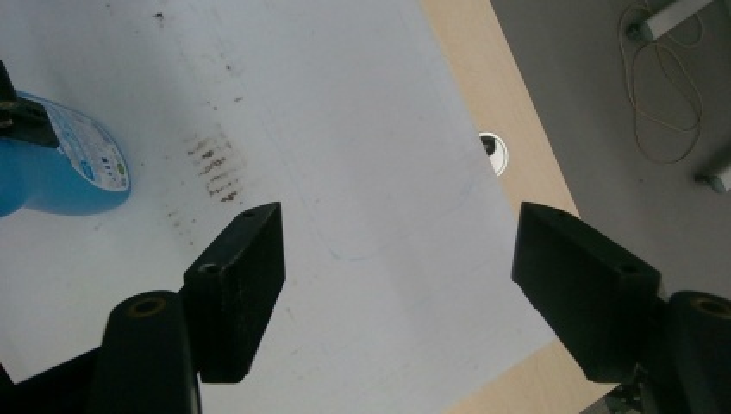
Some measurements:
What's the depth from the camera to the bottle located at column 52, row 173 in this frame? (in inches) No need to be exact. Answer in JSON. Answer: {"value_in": 9}
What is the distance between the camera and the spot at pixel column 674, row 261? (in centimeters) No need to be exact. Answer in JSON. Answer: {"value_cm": 130}
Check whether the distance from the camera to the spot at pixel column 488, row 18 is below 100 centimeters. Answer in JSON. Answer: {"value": true}
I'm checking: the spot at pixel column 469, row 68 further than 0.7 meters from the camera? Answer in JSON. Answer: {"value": false}
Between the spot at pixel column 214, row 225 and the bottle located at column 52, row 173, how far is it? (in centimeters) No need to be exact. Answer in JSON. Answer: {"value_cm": 15}
